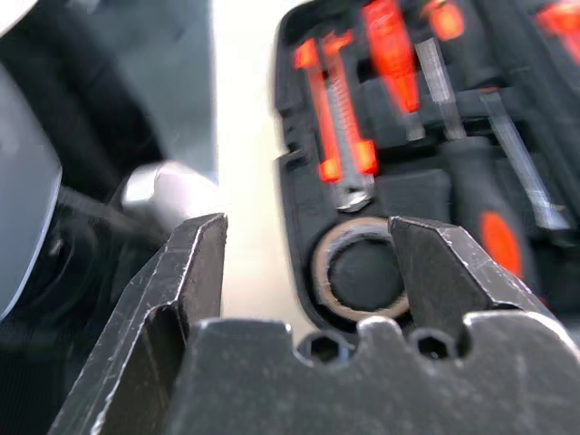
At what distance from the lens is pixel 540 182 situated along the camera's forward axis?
0.15 metres

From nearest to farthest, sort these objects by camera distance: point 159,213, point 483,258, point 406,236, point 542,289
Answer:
point 483,258 < point 406,236 < point 542,289 < point 159,213

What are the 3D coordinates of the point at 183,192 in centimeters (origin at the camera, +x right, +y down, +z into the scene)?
(-11.2, -2.8, 39.5)

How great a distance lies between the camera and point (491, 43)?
0.596 feet

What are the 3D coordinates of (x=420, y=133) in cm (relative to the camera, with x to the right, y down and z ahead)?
(6.7, -4.2, 17.6)

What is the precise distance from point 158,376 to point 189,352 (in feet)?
0.05

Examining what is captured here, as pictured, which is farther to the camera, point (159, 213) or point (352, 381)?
point (159, 213)

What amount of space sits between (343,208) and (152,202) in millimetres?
242

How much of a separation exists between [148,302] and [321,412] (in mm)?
35

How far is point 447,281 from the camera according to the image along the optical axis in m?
0.07

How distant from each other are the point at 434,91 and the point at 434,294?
13.7 cm

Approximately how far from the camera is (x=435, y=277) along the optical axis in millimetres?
80

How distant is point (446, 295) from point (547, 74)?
0.488 feet

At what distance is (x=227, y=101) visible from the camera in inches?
10.45

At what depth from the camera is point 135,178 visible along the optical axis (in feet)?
1.23

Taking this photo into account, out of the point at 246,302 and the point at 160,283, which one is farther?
the point at 246,302

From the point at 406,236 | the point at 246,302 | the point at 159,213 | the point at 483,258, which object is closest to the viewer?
the point at 483,258

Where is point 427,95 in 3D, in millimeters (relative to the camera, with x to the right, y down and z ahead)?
(74, -63, 183)

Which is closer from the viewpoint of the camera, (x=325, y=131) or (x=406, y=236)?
(x=406, y=236)

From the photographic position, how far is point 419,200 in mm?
156

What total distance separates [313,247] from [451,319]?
10.0 cm

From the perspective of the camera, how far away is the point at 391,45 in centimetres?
19.8

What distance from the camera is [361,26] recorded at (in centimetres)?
20.9
